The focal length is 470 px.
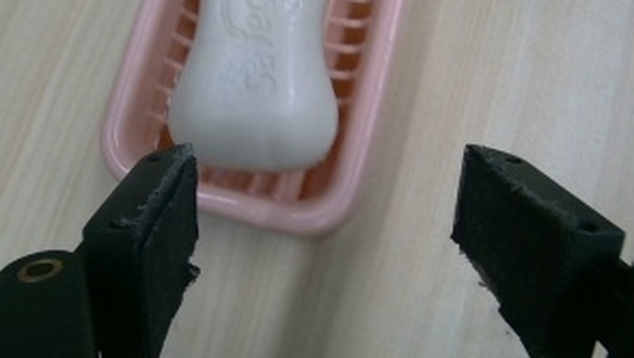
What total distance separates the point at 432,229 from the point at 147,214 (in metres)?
0.118

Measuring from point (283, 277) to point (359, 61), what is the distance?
80 mm

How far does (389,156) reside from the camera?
172 millimetres

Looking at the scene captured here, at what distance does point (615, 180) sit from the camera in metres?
0.169

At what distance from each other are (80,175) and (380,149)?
0.115 metres

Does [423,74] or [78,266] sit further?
[423,74]

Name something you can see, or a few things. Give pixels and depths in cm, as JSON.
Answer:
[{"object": "pink ribbed soap dish", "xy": [376, 93], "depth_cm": 14.4}]

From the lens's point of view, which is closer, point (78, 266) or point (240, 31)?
point (78, 266)

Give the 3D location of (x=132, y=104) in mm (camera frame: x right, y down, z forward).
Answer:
(-61, -25, 150)

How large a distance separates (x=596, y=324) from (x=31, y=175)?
0.187 m

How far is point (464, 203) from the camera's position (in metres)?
0.097

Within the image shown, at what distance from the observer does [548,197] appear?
3.09 inches

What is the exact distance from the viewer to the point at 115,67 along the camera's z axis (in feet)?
0.596

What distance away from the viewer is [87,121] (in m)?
0.179

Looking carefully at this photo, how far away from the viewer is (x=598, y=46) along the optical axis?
0.573 ft

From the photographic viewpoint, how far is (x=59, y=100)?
7.12 inches

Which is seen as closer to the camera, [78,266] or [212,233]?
[78,266]

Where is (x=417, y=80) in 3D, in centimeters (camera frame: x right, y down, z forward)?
(3.7, -3.7, 17.6)
